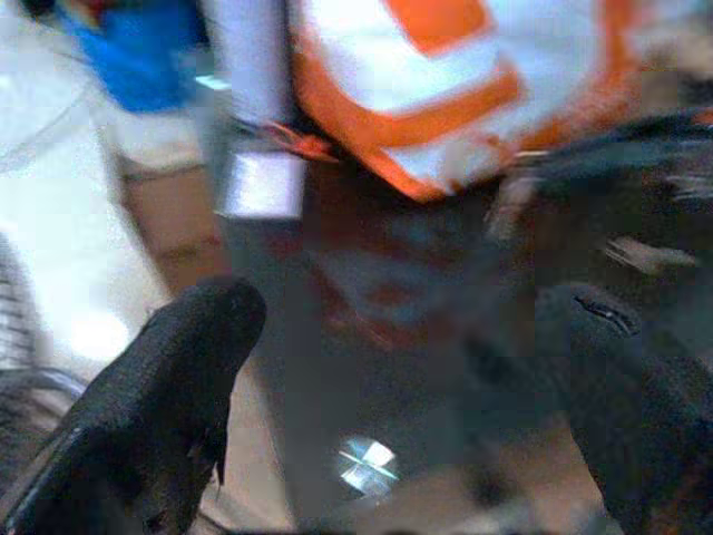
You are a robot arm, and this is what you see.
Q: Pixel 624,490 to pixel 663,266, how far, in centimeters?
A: 35.0
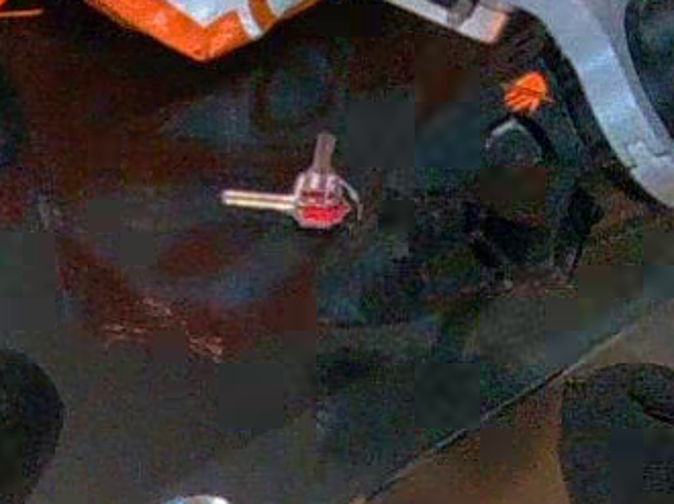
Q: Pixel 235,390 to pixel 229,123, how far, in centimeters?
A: 13.1
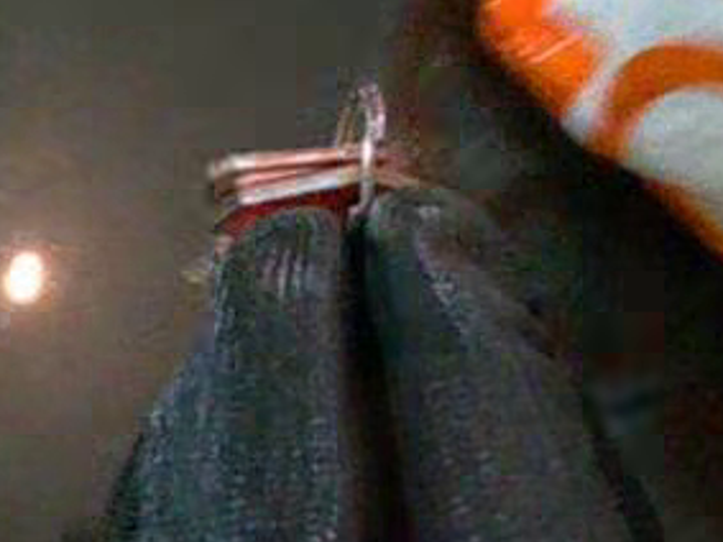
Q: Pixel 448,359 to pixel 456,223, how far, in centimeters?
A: 2.3
